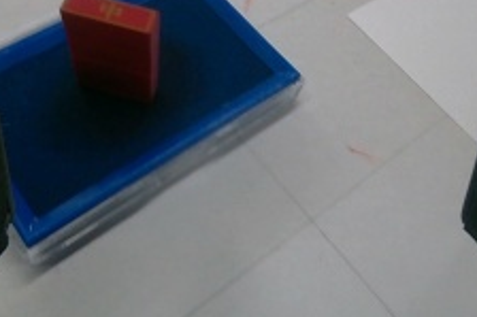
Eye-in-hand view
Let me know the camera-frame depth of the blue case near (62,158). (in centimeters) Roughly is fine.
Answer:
About 18cm
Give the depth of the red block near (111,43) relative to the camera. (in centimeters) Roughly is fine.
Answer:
About 17cm
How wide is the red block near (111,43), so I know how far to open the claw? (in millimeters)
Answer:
About 34mm
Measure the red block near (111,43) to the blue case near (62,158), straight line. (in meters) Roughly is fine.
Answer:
About 0.05m
